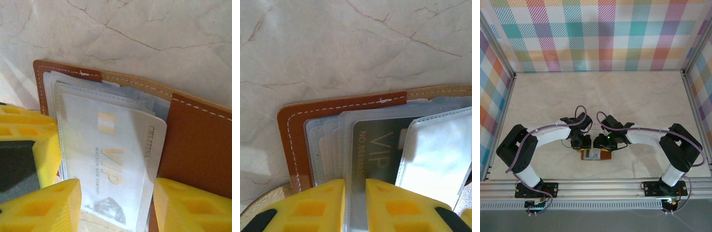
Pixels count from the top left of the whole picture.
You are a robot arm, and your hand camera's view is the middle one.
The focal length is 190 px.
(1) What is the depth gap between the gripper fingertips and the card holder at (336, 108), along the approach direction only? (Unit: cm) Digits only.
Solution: 0.6
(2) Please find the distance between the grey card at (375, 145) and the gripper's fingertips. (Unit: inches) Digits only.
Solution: 1.0
